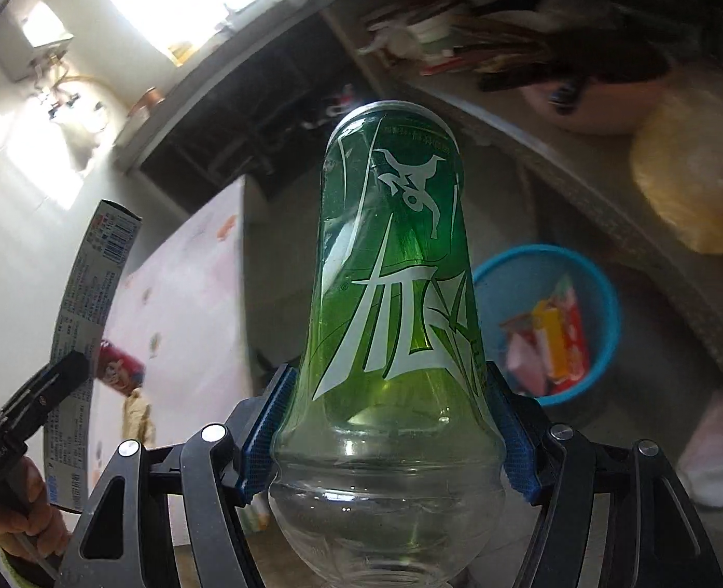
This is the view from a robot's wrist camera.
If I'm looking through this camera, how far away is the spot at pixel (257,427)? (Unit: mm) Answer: Around 82 mm.
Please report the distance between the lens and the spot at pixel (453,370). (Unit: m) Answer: Around 0.080 m.
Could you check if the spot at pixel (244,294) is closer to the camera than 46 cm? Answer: Yes.
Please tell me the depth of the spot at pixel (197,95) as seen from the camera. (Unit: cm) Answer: Around 91.0 cm.
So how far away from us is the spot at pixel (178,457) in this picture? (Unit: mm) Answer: Around 70 mm.
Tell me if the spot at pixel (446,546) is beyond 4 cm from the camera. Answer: Yes.
